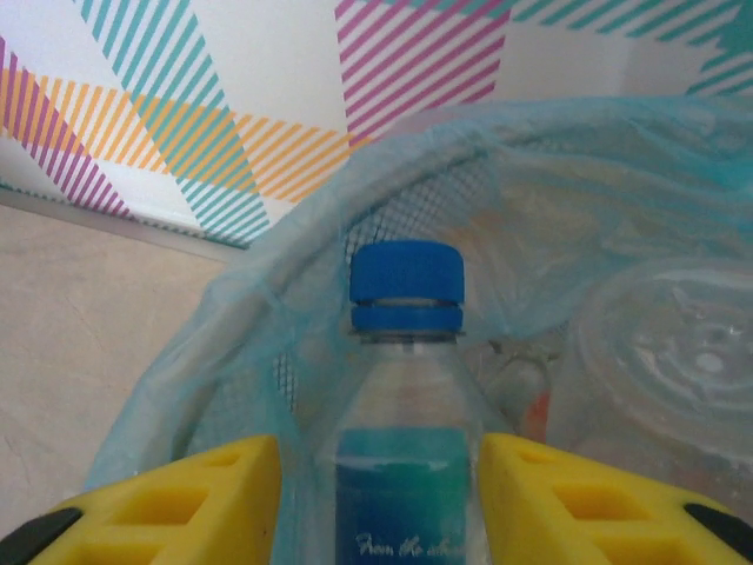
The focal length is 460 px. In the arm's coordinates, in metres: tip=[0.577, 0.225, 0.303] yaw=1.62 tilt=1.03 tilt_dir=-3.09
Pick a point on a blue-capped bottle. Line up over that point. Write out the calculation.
Blue-capped bottle: at (406, 471)
Where the gripper would land: (378, 466)
Error right in the image ≈ 0.006 m
Error up in the image ≈ -0.001 m
Image right, in the arm's axes = (cos(yaw), sin(yaw)) = (cos(1.62), sin(1.62)) = (-0.049, 0.999)
Image up, in the arm's axes = (-sin(yaw), cos(yaw)) = (-0.999, -0.049)
Move = error right × image right + error up × image up = 0.006 × (-0.049, 0.999) + (-0.001) × (-0.999, -0.049) = (0.001, 0.006) m
Goal = tip + move = (0.577, 0.225) + (0.001, 0.006) = (0.578, 0.231) m
Length of the move = √(0.001² + 0.006²) = 0.006 m
Lined up already (within 0.02 m)? 0.006 < 0.02, so yes
